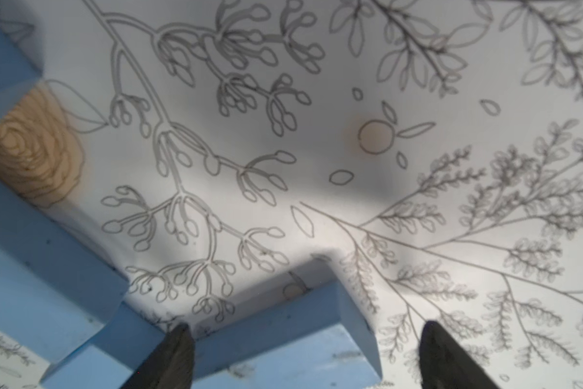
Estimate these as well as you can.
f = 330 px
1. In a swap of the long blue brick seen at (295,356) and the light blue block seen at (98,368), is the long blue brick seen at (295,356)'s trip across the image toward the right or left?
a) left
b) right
a
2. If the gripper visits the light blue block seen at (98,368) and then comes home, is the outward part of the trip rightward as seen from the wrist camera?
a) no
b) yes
a
